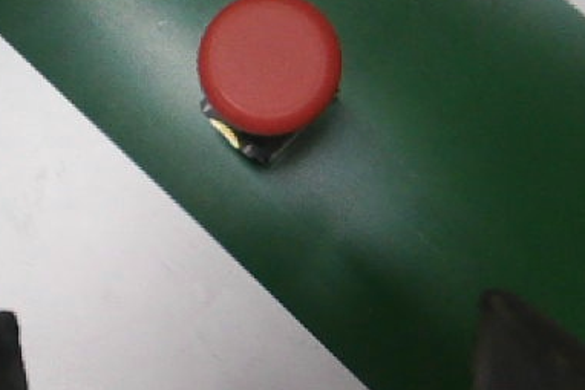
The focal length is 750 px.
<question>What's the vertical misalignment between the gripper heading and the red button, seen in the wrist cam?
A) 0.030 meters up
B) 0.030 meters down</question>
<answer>A</answer>
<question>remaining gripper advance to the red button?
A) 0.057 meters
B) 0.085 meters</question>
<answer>B</answer>
